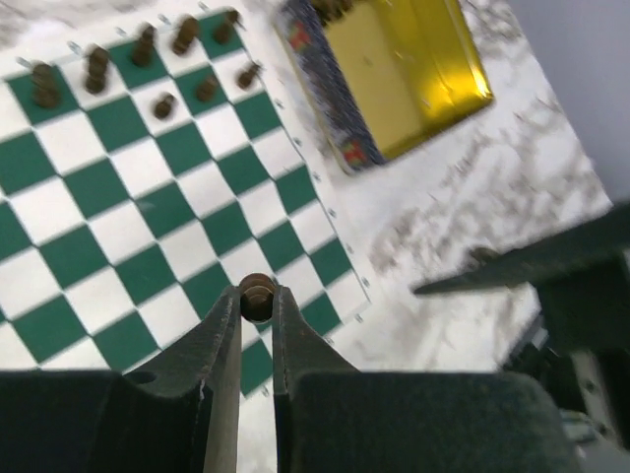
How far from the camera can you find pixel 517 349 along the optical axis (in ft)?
1.716

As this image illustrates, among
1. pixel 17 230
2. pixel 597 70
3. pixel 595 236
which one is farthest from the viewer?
pixel 597 70

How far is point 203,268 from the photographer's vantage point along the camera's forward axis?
0.338 metres

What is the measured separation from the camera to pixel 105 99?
310 millimetres

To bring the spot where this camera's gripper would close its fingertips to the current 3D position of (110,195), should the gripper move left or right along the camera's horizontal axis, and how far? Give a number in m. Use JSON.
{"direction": "left", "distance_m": 0.133}

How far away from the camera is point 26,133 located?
282 mm

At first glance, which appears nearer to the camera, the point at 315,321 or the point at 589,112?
the point at 315,321

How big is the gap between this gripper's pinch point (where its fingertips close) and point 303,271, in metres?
0.236

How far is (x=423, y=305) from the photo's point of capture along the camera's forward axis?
1.487 ft

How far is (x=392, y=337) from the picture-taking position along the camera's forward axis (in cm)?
43.1

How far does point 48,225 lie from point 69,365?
0.328 ft

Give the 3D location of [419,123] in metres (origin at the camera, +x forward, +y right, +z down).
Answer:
(0.462, 0.110, -0.119)

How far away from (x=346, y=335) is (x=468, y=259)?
18.0 cm

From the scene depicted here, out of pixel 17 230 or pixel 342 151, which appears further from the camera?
pixel 342 151

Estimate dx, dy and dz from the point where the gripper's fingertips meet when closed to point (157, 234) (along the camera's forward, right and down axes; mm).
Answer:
(174, -102, -22)

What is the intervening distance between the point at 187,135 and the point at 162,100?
3.5cm

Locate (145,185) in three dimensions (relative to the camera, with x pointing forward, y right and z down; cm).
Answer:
(32.0, -13.1, -3.9)

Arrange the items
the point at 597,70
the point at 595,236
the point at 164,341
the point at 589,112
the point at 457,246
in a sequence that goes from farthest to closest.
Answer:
the point at 589,112 > the point at 597,70 > the point at 457,246 > the point at 164,341 > the point at 595,236

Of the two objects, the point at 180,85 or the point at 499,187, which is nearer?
the point at 180,85

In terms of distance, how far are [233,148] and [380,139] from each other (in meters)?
0.156

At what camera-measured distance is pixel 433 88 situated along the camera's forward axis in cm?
47.3

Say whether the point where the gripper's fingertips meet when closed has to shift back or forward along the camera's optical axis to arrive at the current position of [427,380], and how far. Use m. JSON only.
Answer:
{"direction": "back", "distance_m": 0.113}

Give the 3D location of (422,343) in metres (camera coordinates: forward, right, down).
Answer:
(0.450, 0.111, 0.111)

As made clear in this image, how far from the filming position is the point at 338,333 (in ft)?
1.306

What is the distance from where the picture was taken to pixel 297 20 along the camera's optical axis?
1.185 ft

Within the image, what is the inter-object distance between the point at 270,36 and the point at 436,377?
1.318ft

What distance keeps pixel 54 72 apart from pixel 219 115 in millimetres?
125
